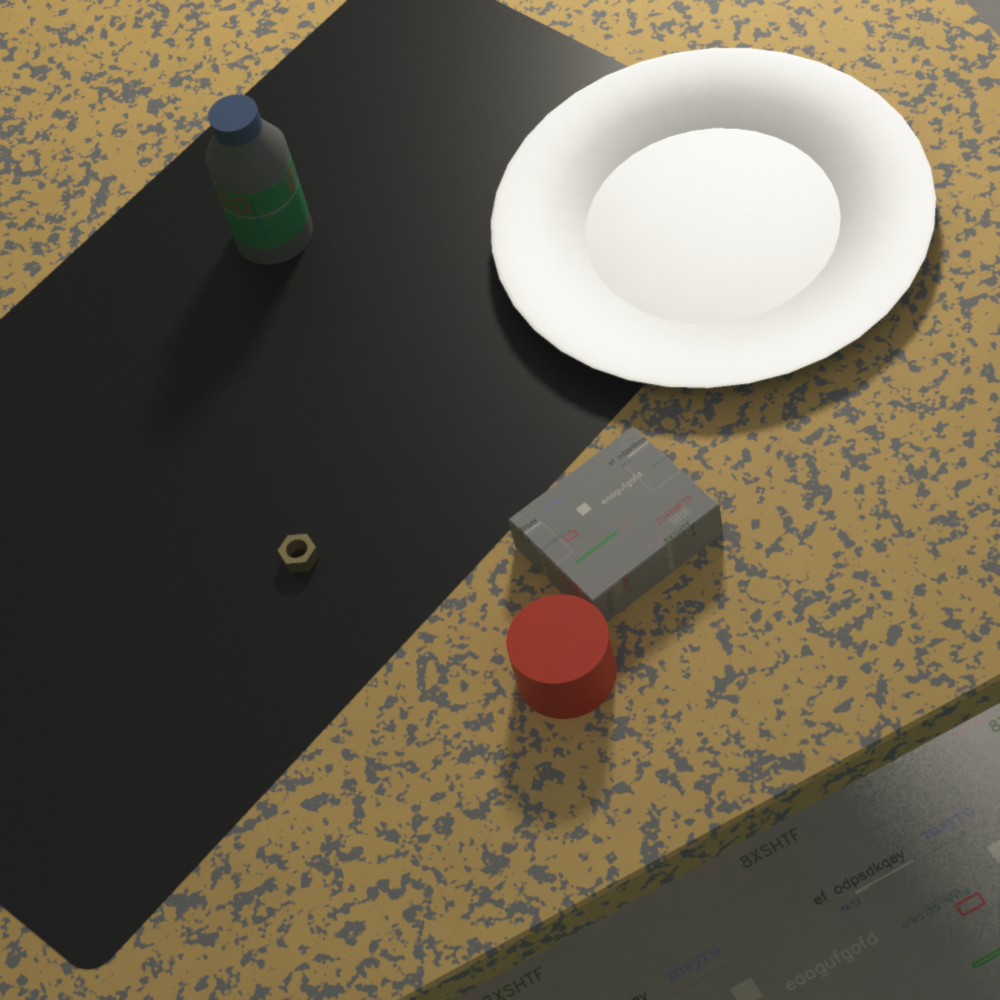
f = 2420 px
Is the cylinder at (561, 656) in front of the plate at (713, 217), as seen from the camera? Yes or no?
yes
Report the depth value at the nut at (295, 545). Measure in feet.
4.5 feet.
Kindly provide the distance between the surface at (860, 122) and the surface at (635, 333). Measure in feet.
My estimate is 0.7 feet.
